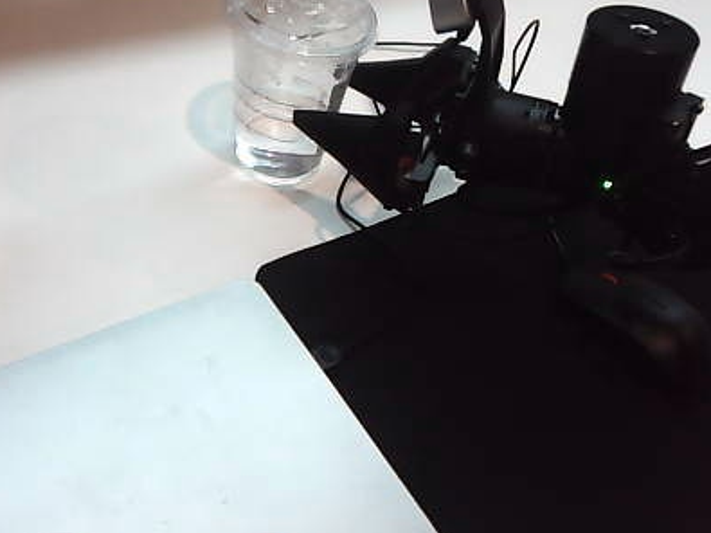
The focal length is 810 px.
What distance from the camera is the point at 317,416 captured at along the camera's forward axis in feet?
1.43

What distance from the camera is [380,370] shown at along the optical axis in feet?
1.57

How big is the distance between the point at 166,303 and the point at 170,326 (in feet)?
0.12

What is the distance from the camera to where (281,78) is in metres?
0.50

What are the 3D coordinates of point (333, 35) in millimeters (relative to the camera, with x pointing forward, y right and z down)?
(495, -13, -141)

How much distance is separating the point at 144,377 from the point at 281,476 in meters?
0.09

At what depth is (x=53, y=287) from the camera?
478 mm

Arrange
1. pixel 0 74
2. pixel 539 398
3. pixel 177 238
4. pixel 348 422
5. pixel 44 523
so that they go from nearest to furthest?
pixel 44 523 → pixel 348 422 → pixel 539 398 → pixel 177 238 → pixel 0 74

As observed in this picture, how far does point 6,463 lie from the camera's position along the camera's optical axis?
0.39 meters

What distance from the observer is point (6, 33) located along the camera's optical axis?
62.2 cm

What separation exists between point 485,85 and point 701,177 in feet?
0.43

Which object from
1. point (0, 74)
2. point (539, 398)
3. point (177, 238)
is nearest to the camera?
point (539, 398)

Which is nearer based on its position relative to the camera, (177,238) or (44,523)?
(44,523)

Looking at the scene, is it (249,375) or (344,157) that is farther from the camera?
(344,157)

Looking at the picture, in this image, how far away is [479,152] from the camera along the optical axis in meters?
0.48

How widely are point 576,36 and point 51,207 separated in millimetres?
530

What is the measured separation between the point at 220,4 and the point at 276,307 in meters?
0.34

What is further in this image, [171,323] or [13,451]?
[171,323]

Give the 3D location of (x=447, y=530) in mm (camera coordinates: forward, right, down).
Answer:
(420, 47, 135)

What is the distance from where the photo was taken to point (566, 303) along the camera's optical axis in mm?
545

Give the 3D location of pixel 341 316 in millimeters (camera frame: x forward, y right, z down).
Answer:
(500, -9, 30)

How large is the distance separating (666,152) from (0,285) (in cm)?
38.5

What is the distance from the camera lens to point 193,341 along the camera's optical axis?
0.45 m
